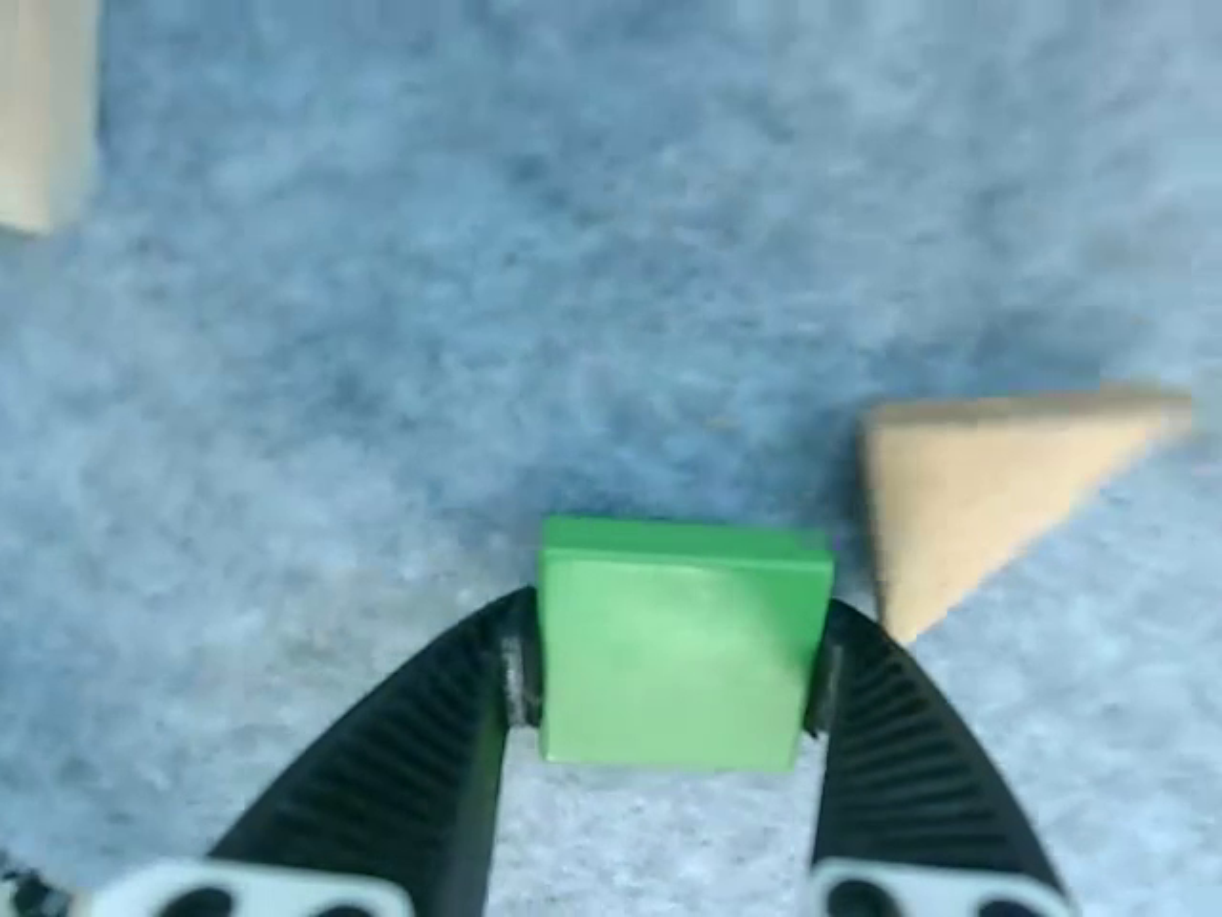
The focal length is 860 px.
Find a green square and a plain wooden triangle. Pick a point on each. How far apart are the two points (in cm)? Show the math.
Green square: at (684, 642), depth ≈ 11.0 cm
Plain wooden triangle: at (982, 490), depth ≈ 10.9 cm
Gap across the image ≈ 4.2 cm
Depth gap = 11.0 − 10.9 = 0.1 cm
Distance = √(gap across the image² + depth gap²) = √(4.2² + 0.1²) = 4.2 cm
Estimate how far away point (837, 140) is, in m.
0.097
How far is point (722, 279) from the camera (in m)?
0.104
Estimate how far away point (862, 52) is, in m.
0.093
